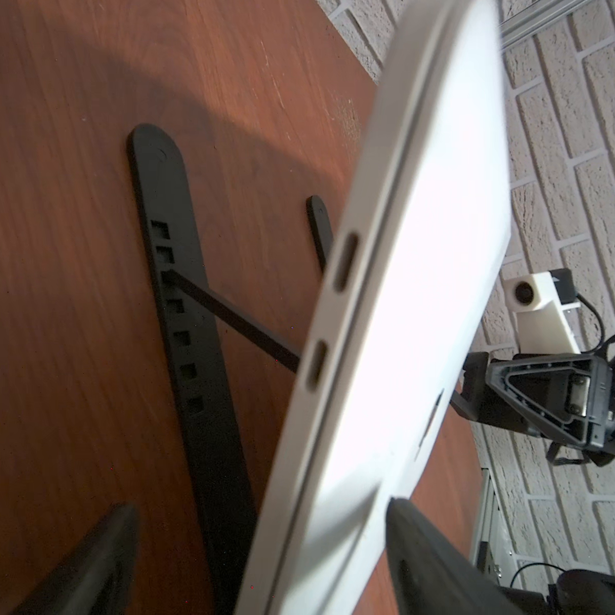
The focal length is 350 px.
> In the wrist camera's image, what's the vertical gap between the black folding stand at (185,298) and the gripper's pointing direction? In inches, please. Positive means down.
-1
